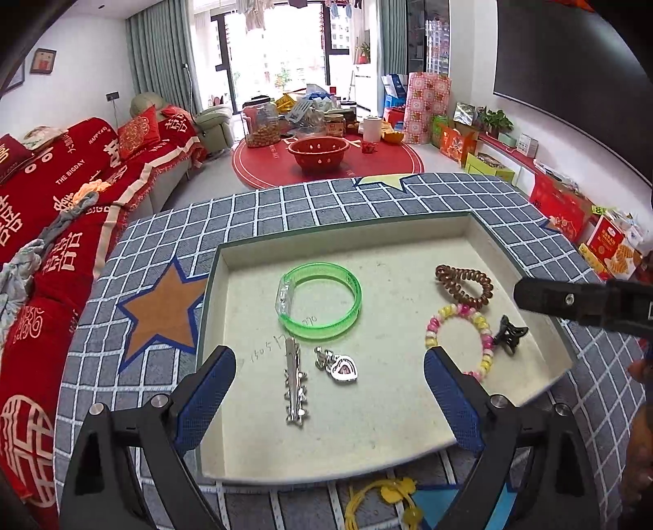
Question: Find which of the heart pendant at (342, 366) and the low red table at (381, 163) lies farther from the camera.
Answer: the low red table

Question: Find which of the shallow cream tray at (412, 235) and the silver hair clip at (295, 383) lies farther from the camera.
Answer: the shallow cream tray

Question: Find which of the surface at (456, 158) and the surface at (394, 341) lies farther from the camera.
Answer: the surface at (456, 158)

